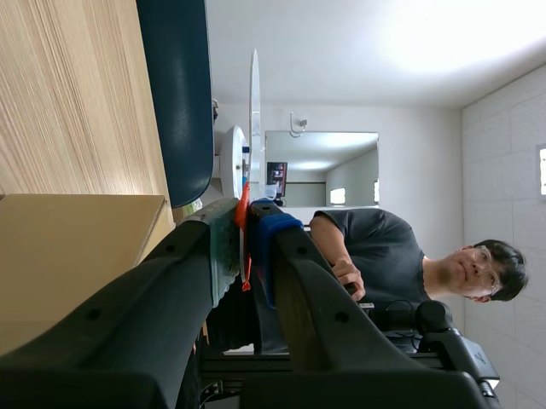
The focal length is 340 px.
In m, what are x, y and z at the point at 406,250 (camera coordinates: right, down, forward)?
(0.425, 0.158, 1.102)

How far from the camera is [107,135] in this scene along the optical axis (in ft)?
1.142

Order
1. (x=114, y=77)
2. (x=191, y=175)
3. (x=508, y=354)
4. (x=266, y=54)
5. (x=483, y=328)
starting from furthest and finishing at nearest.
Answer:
(x=483, y=328), (x=508, y=354), (x=266, y=54), (x=191, y=175), (x=114, y=77)

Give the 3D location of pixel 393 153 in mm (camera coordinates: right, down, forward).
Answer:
(886, -374, 2555)

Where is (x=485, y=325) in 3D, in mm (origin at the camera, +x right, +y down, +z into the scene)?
(1437, 854, 2290)

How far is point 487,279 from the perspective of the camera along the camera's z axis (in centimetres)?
98.8

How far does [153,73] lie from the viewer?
0.496m

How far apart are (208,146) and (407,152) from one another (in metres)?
2.259

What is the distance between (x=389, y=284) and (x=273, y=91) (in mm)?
1704

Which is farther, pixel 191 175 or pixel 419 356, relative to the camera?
pixel 419 356

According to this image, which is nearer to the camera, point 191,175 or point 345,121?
point 191,175

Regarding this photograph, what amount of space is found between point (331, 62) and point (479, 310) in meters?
1.987

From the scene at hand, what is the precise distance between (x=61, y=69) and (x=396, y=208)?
8.258 ft

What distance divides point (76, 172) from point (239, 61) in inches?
73.30

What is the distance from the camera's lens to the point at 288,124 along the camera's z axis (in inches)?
100.89

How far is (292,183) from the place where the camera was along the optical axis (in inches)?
114.09

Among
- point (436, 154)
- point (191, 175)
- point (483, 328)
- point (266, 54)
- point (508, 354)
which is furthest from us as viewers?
point (436, 154)

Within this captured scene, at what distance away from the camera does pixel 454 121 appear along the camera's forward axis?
2.569m

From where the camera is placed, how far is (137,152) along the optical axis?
1.437 feet

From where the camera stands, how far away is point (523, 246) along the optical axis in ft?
6.574

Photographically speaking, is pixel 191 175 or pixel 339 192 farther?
pixel 339 192

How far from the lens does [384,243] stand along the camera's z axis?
1.103 meters

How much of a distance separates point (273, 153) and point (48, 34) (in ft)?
8.384
